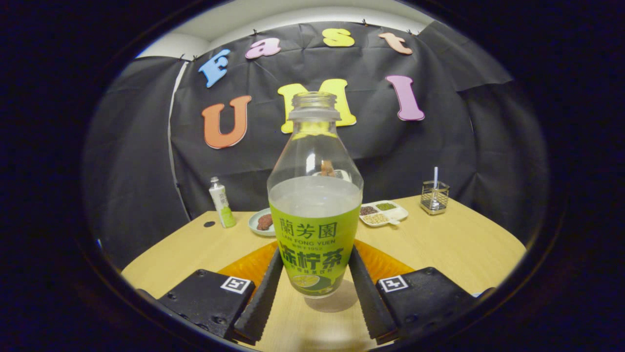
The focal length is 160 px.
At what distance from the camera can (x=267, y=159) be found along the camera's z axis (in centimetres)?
67.7

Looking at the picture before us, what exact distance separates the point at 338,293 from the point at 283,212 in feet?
0.70

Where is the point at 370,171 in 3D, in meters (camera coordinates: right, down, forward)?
(0.235, -0.041, 0.667)

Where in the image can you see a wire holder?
(434, 195)

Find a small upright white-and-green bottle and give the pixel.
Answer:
(222,203)

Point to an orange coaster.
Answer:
(248, 267)

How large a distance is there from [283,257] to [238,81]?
3.064 ft

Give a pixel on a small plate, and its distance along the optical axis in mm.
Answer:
(260,223), 475 mm

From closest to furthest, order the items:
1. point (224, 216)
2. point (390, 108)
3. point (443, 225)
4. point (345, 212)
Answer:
point (345, 212) < point (443, 225) < point (224, 216) < point (390, 108)

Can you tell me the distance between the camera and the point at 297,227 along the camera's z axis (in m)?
0.08

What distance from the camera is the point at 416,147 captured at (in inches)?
24.74

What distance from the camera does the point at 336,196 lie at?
8.4 centimetres

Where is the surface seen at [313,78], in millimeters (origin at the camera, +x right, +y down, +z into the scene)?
(-16, -557, 607)

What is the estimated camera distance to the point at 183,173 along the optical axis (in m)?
0.69

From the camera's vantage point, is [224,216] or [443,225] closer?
[443,225]

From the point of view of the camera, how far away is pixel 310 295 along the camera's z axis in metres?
0.11

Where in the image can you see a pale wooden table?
[453,244]

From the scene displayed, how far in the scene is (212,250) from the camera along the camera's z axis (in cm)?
32.6

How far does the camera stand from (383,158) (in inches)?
25.71

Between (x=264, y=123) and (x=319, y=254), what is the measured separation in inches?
27.77

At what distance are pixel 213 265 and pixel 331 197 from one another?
0.39m
